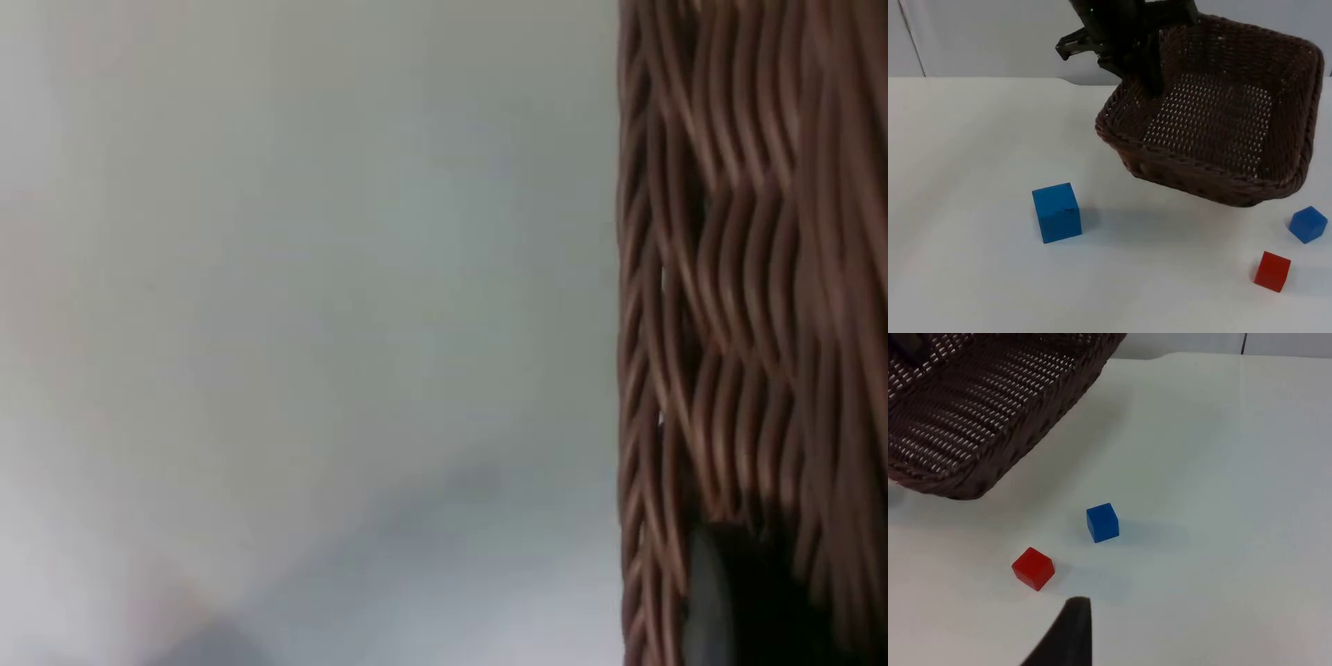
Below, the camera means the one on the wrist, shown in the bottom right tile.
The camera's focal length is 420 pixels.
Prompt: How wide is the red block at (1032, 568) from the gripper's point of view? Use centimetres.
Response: Around 3.9 cm

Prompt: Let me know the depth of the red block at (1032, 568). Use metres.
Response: Around 0.430 m

